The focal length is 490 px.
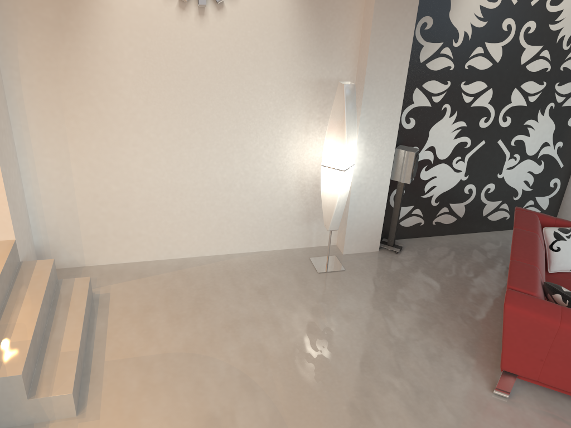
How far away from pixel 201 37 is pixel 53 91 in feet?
4.09

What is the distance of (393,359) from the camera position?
374 centimetres

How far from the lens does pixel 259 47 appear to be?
416cm

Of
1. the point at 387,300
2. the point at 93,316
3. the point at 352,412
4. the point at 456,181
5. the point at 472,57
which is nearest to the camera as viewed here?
the point at 352,412

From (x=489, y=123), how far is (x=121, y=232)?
3.81m

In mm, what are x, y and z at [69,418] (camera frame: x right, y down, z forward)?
(-1349, 1279, 3096)

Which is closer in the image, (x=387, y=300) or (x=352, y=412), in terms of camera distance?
(x=352, y=412)

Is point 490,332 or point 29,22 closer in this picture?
point 29,22

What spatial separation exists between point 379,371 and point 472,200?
105 inches

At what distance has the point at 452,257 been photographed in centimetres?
517

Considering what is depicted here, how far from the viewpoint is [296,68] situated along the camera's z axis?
14.2 feet

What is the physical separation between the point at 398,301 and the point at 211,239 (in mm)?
1868

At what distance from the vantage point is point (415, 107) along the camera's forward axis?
15.7 feet

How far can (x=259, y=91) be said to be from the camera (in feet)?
14.2

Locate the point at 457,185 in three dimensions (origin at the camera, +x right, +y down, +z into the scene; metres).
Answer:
(1.86, -0.31, 5.33)

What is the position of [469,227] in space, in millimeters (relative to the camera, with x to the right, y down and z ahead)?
(2103, 150, 5642)

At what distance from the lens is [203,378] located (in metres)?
3.46

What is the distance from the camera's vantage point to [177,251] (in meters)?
4.81

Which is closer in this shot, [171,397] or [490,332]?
[171,397]

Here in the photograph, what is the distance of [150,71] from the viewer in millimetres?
4019

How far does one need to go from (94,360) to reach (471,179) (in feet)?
13.4

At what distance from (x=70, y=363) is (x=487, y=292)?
358cm

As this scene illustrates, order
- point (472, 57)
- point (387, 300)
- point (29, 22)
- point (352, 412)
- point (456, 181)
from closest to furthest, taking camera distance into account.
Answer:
point (352, 412) → point (29, 22) → point (387, 300) → point (472, 57) → point (456, 181)
